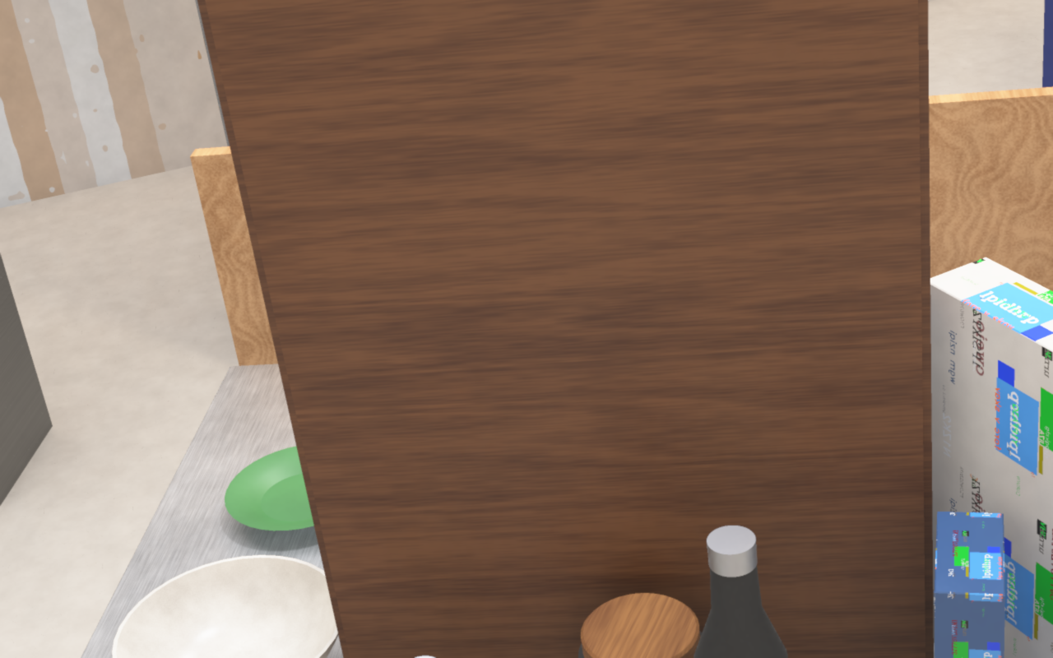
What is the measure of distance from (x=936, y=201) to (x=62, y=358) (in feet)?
8.095

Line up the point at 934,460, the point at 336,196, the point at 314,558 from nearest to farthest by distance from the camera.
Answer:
the point at 336,196 → the point at 934,460 → the point at 314,558

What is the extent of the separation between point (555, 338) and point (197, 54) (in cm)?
352.7

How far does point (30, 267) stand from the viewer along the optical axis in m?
4.126

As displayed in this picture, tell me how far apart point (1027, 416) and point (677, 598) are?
286 mm

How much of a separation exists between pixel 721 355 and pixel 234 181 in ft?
2.582

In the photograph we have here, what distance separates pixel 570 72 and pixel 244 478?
0.683m

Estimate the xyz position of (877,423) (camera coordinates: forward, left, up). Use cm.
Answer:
(113.0, -23.4, -6.3)

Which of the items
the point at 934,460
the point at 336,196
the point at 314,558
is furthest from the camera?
the point at 314,558

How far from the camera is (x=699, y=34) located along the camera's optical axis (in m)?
1.010

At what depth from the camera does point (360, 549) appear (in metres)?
1.223

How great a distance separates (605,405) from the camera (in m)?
1.144

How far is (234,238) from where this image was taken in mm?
1784

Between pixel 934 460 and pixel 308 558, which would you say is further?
pixel 308 558

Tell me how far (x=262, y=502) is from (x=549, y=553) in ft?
1.410

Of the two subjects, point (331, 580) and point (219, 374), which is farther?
point (219, 374)

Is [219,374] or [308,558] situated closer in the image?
[308,558]

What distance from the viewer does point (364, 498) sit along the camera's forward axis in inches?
47.28

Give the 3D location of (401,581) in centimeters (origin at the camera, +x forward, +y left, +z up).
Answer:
(123.4, 9.1, -18.5)

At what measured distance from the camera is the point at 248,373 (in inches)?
70.04

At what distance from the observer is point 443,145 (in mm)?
1061

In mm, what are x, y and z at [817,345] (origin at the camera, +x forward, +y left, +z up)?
(1105, -190, -10)

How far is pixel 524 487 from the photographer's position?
3.881 ft
